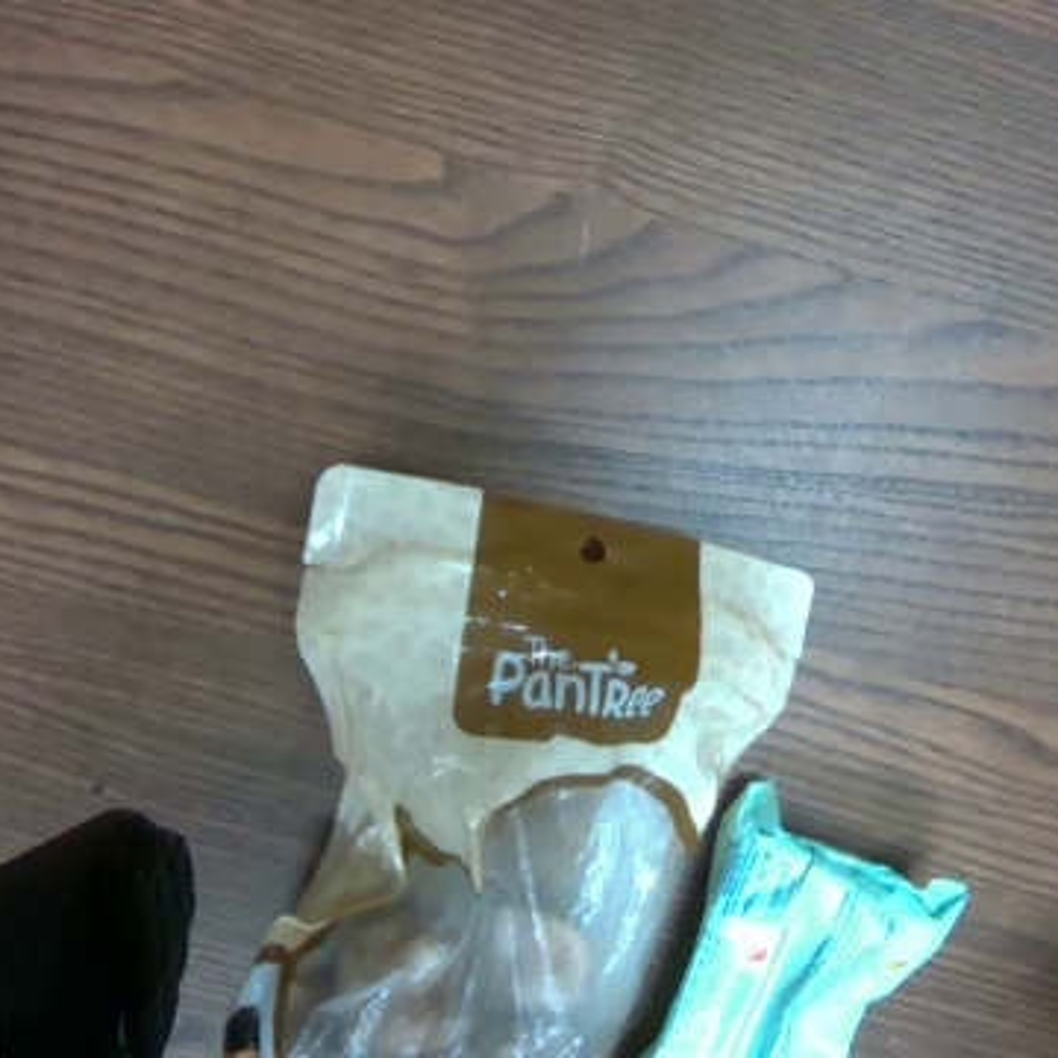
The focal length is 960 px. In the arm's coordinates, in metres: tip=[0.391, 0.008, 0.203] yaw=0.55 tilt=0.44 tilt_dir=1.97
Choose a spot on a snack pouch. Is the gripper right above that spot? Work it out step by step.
Snack pouch: pixel (551, 648)
Where the gripper would land: (581, 647)
Error right in the picture ≈ -0.008 m
Error up in the picture ≈ 0.000 m
Picture right, in the arm's axes = (cos(yaw), sin(yaw)) = (cos(0.55), sin(0.55)) = (0.853, 0.523)
Picture up, in the arm's axes = (-sin(yaw), cos(yaw)) = (-0.523, 0.853)
Move = error right * picture right + error up * picture up = -0.008 * (0.853, 0.523) + 0.000 * (-0.523, 0.853) = (-0.007, -0.004) m
Goal = tip + move = (0.391, 0.008) + (-0.007, -0.004) = (0.384, 0.004) m
Length of the move = sqrt((-0.007)^2 + (-0.004)^2) = 0.008 m
Lined up (within 0.02 m)? 0.008 < 0.02, so yes
